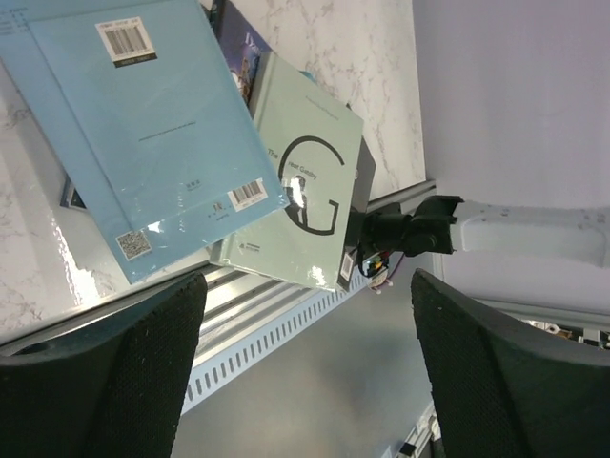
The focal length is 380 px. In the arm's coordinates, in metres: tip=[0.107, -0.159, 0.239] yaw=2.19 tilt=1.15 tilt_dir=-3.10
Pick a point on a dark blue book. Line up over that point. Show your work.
Dark blue book: at (242, 43)
Where the gripper would land: (81, 253)
Error right in the picture ≈ 0.120 m
Error up in the picture ≈ 0.197 m
Picture right, in the arm's axes = (cos(yaw), sin(yaw)) = (cos(2.19), sin(2.19)) = (-0.580, 0.814)
Picture up, in the arm's axes = (-sin(yaw), cos(yaw)) = (-0.814, -0.580)
Move = error right * picture right + error up * picture up = 0.120 * (-0.580, 0.814) + 0.197 * (-0.814, -0.580) = (-0.230, -0.017) m
Goal = tip + move = (0.107, -0.159) + (-0.230, -0.017) = (-0.123, -0.176) m
Distance to move = sqrt((-0.230)^2 + (-0.017)^2) = 0.231 m
Lined up before the move (within 0.02 m)? 0.231 >= 0.02, so no
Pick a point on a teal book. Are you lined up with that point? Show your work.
Teal book: at (310, 134)
Where the gripper would land: (81, 253)
Error right in the picture ≈ 0.196 m
Error up in the picture ≈ 0.121 m
Picture right, in the arm's axes = (cos(yaw), sin(yaw)) = (cos(2.19), sin(2.19)) = (-0.580, 0.814)
Picture up, in the arm's axes = (-sin(yaw), cos(yaw)) = (-0.814, -0.580)
Move = error right * picture right + error up * picture up = 0.196 * (-0.580, 0.814) + 0.121 * (-0.814, -0.580) = (-0.212, 0.089) m
Goal = tip + move = (0.107, -0.159) + (-0.212, 0.089) = (-0.105, -0.070) m
Distance to move = sqrt((-0.212)^2 + 0.089^2) = 0.230 m
Lined up (within 0.02 m)? 0.230 >= 0.02, so no
